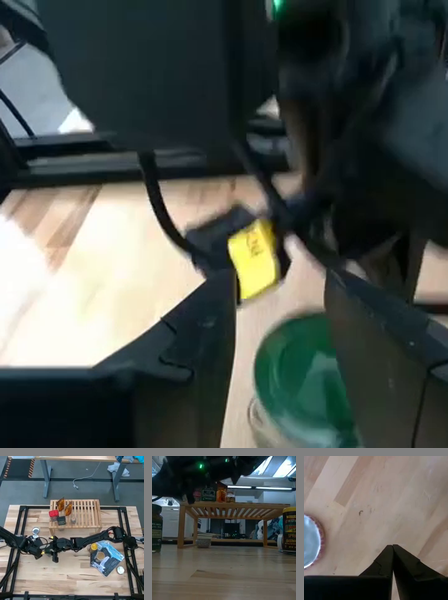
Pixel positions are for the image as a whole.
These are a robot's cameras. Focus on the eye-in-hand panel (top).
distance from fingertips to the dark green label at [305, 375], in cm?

2.9

